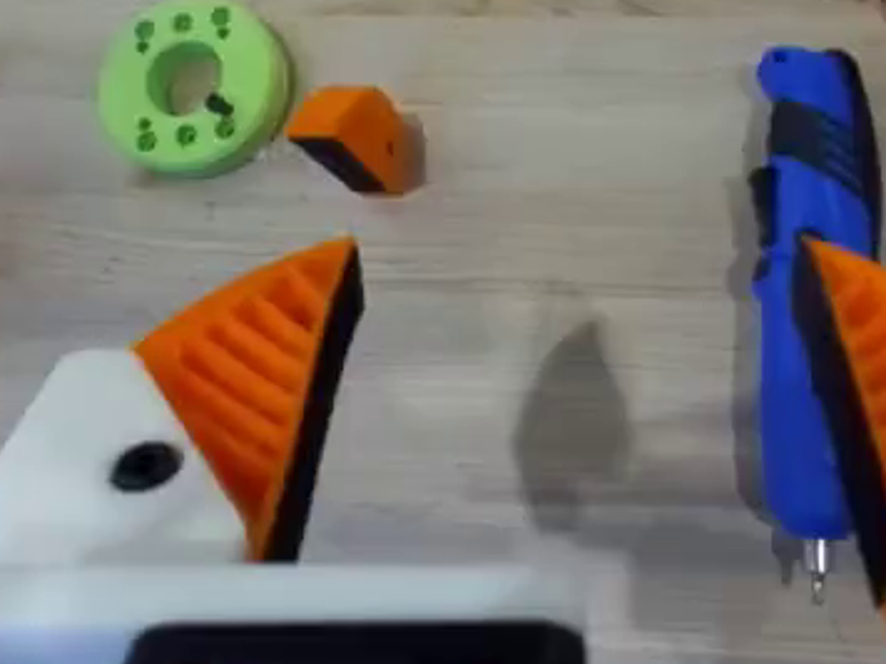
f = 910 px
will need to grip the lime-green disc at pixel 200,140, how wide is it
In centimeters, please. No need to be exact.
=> Around 9 cm, I'd say.
